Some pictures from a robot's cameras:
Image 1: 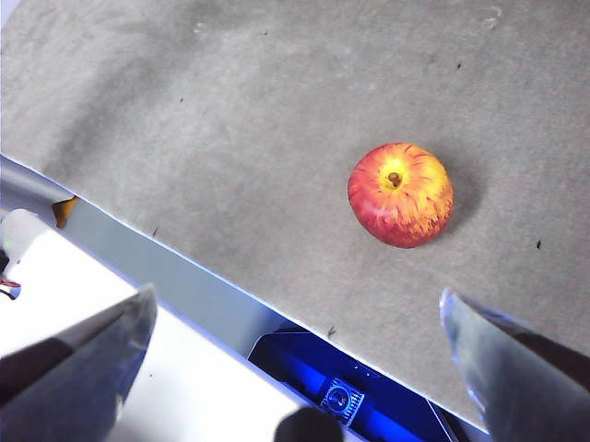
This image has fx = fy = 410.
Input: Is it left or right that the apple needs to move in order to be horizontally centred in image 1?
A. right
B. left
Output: B. left
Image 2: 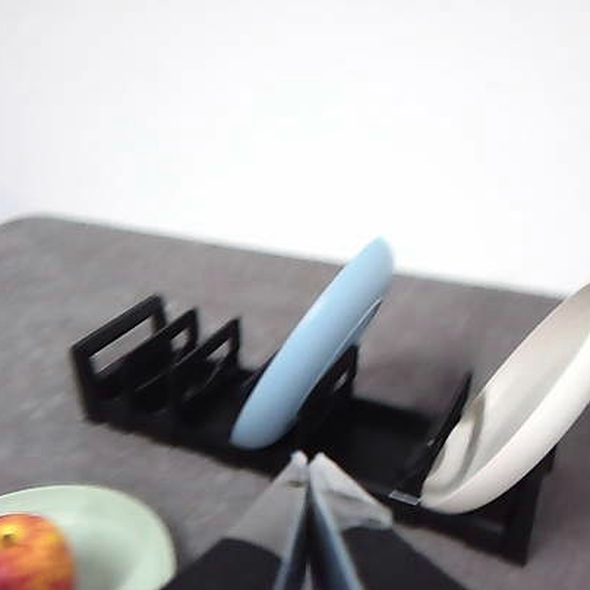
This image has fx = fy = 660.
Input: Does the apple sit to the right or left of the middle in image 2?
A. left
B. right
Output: A. left
